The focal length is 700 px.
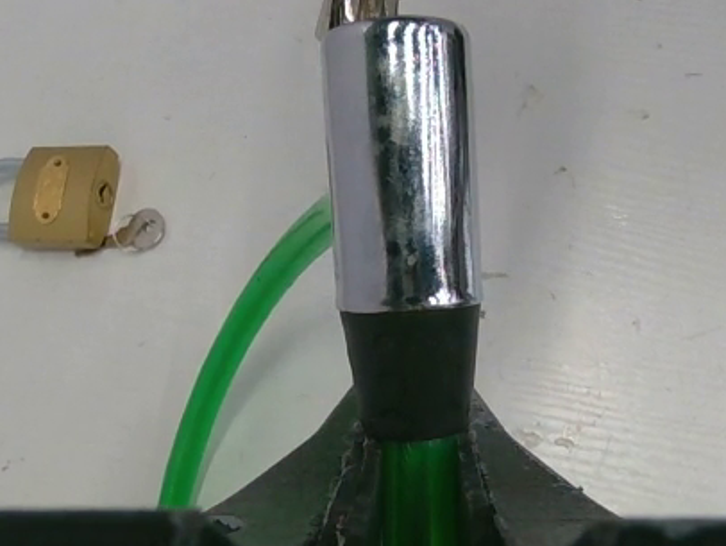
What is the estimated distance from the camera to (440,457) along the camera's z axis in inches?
3.91

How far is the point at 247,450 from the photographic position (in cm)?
28.2

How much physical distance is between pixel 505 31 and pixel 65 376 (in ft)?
0.819

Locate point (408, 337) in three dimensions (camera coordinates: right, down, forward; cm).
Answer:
(0.6, 0.9, 9.6)

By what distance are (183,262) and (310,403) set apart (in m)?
0.088

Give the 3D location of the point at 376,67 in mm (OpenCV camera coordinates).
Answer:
(2, -27, 94)

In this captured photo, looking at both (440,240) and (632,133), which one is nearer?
(440,240)

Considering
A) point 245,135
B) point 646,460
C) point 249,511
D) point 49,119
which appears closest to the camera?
point 249,511

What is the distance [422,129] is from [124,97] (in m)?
0.298

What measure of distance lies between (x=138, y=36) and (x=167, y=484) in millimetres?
224

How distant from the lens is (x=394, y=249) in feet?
0.312

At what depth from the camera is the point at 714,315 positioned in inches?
10.30

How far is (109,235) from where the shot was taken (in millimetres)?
330

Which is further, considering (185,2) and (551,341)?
(185,2)

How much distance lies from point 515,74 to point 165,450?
22.2cm

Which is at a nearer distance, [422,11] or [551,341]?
[551,341]

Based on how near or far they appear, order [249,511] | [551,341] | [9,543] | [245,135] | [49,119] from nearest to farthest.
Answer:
[9,543] → [249,511] → [551,341] → [245,135] → [49,119]

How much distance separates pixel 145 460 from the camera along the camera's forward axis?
28.9 cm

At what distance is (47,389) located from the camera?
0.310 meters

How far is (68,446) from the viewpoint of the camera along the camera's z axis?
29.9 cm

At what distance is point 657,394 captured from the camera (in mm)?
256

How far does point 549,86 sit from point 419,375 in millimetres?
246

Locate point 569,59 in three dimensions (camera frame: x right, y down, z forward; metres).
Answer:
(0.093, -0.095, 0.313)
